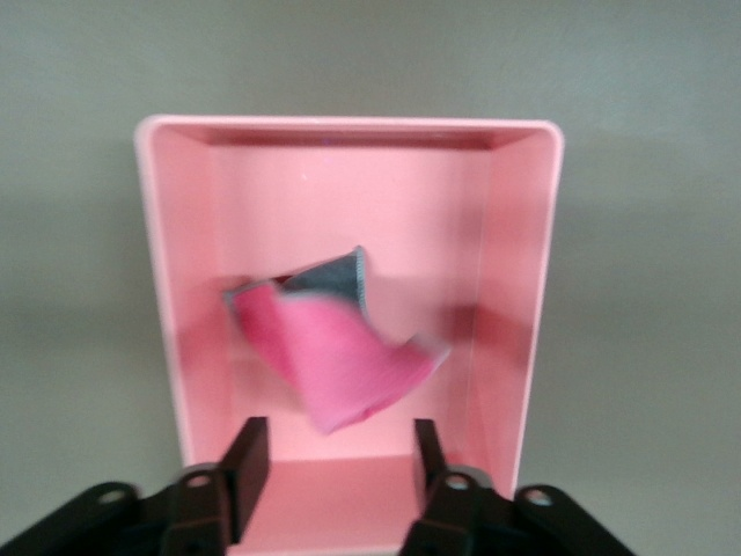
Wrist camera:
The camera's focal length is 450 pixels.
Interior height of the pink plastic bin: 9.6 centimetres
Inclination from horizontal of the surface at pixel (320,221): 0°
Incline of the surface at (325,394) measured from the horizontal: 13°
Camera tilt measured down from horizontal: 72°
